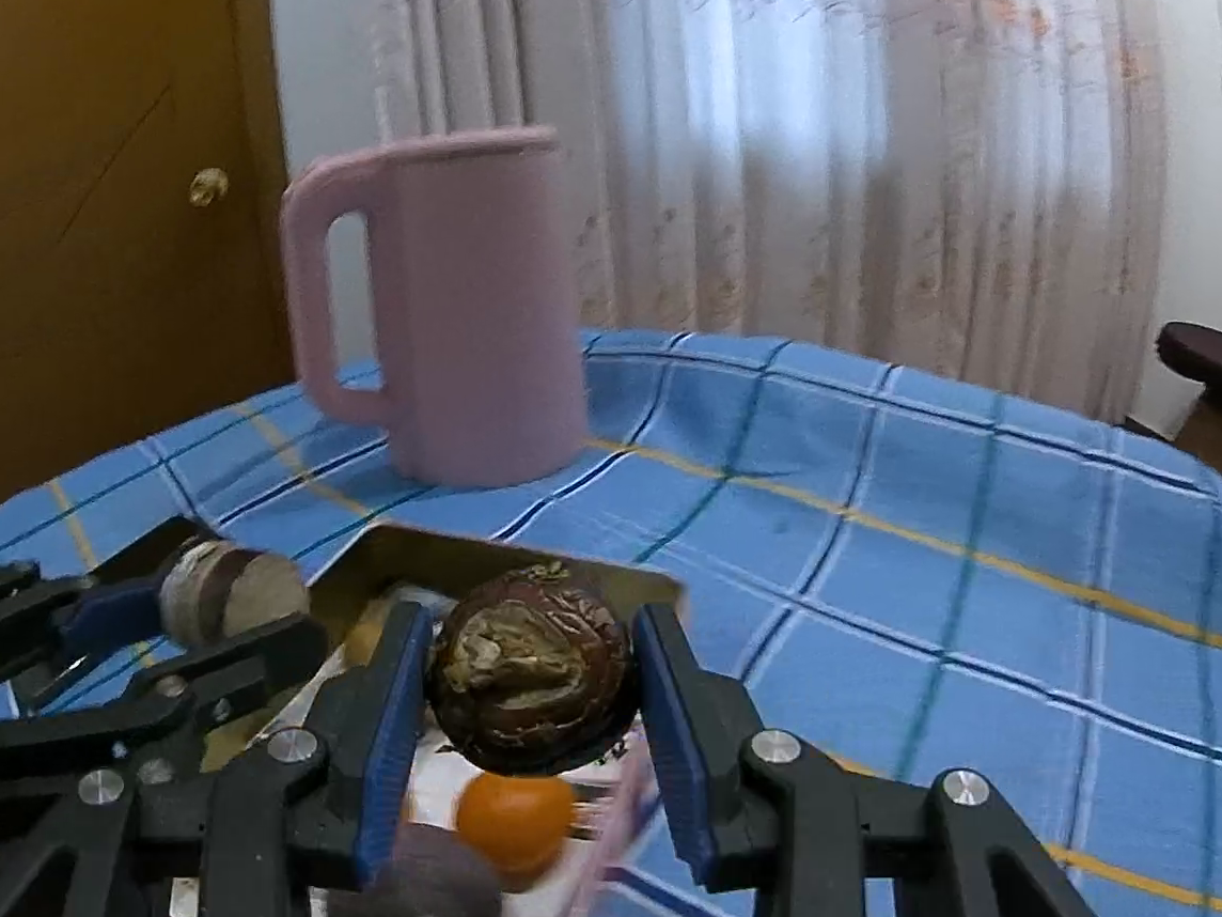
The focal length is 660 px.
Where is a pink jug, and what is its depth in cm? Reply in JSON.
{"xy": [480, 402], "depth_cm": 39.1}
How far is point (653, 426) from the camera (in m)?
0.439
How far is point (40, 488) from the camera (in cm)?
37.5
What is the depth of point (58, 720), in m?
0.096
